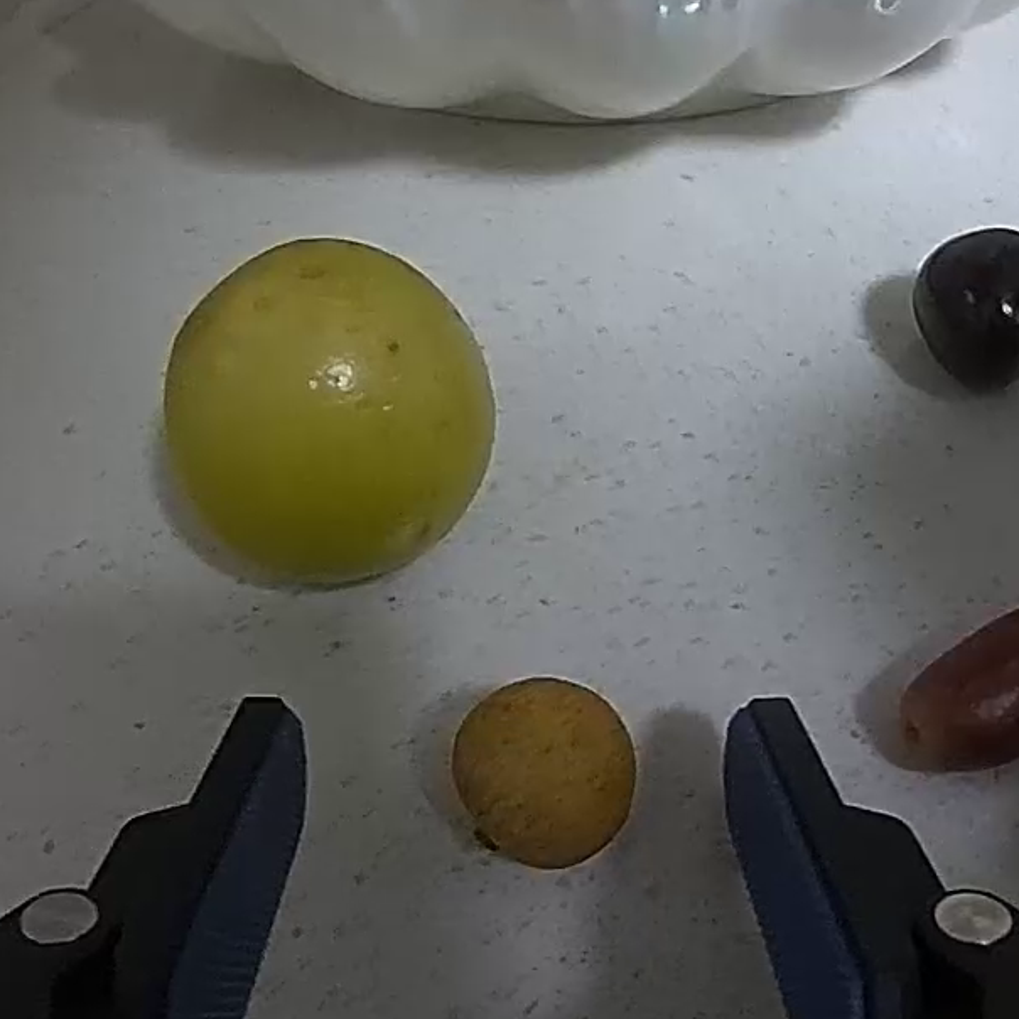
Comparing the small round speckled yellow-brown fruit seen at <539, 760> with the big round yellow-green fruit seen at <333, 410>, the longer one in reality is the big round yellow-green fruit.
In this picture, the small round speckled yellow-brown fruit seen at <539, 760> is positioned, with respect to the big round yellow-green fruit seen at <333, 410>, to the right.
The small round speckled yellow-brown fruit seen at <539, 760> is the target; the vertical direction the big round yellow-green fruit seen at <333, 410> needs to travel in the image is down.
